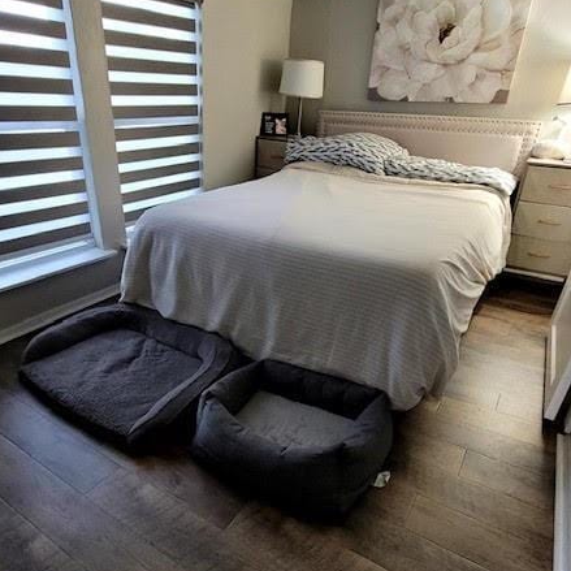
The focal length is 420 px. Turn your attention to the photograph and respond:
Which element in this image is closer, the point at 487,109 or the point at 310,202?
the point at 310,202

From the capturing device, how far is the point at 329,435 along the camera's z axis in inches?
61.5

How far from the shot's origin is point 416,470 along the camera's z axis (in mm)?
1533

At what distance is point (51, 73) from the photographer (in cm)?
223

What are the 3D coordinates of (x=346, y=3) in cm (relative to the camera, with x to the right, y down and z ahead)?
(49, -229, 349)

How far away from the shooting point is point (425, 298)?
1.51m

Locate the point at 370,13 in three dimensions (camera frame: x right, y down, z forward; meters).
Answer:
(0.67, -2.16, 3.42)

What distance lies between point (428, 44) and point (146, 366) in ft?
10.0

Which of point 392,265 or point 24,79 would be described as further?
point 24,79

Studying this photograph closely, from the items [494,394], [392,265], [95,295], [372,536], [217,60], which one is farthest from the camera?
[217,60]

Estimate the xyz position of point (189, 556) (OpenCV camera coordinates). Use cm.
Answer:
(-29, 80, 121)

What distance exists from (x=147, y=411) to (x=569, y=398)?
1.70 m

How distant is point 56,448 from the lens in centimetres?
157

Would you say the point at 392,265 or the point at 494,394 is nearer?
the point at 392,265

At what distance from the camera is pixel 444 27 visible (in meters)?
3.15

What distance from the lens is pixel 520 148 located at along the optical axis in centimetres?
308

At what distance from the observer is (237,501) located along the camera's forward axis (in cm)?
139

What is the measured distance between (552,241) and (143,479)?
2.88 m

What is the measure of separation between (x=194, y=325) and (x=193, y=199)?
68 cm

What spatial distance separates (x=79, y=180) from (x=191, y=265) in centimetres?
108

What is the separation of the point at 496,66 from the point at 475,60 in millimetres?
153

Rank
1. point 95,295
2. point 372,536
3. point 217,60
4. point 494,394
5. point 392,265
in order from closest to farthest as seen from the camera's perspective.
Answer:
point 372,536 < point 392,265 < point 494,394 < point 95,295 < point 217,60

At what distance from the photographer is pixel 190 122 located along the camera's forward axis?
312 cm
